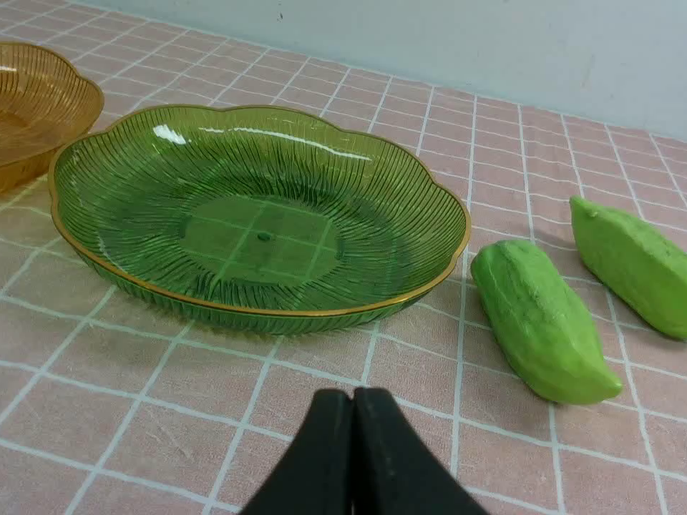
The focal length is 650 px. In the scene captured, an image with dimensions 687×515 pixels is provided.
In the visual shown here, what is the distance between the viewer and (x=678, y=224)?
52.8cm

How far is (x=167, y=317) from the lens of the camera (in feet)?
1.114

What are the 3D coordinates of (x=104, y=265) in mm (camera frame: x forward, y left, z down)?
(310, 115, 4)

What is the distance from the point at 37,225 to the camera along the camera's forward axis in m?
0.386

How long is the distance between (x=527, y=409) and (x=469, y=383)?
0.031 metres

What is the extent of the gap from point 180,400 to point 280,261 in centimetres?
12.5

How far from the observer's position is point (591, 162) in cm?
60.7

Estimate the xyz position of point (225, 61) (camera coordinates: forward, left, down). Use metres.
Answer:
(0.672, 0.122, -0.202)

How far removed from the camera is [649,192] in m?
0.571

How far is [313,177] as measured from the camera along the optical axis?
46.7 cm

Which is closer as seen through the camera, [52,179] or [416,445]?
[416,445]

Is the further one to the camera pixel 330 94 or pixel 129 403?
pixel 330 94

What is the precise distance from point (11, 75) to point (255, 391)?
33.6cm

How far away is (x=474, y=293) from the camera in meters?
0.403

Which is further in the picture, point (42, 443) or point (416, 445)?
point (42, 443)

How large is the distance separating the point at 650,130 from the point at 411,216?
15.63 inches

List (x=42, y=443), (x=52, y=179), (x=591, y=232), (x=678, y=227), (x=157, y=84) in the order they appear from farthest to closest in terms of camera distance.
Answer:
(x=157, y=84) → (x=678, y=227) → (x=591, y=232) → (x=52, y=179) → (x=42, y=443)

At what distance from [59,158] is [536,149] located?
0.418 metres

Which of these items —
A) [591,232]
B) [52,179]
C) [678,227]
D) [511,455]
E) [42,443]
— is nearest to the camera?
[42,443]

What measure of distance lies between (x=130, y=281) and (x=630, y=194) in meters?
0.435

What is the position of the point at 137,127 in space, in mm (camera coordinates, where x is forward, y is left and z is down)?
(428, 136, -86)

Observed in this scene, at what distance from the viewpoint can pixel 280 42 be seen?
2.401ft

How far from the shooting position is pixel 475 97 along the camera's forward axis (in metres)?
0.708
